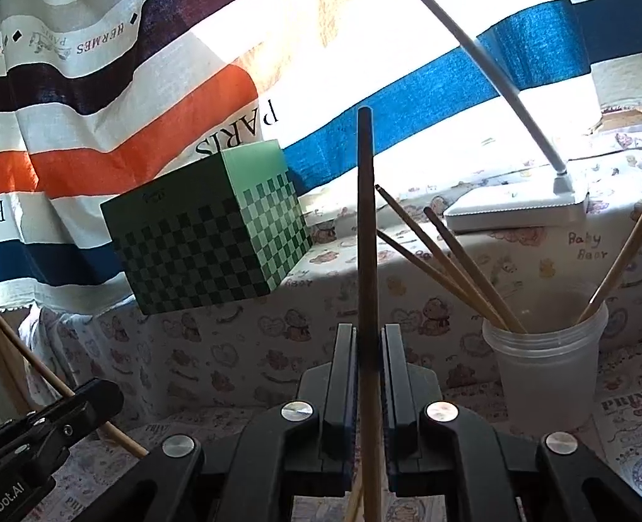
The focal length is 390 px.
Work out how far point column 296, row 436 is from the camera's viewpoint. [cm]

Approximately 7.8 centimetres.

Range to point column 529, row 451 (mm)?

Approximately 66 millimetres.

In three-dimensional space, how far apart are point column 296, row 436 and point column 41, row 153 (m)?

Approximately 0.521 metres.

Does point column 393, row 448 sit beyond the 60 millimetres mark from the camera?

Yes.

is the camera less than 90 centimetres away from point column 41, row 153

Yes.

